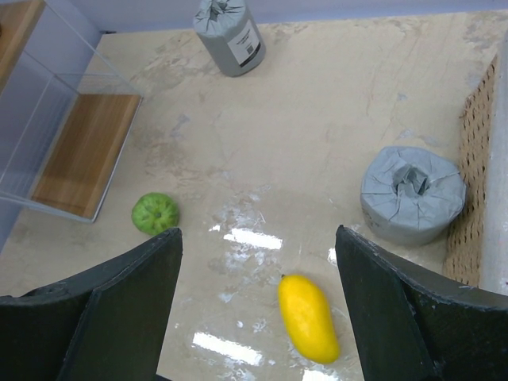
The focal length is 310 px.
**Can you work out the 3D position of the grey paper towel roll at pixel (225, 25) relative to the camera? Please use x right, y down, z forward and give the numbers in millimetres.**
(-61, -294, 537)

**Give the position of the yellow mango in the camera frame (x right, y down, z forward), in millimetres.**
(59, 152, 401)

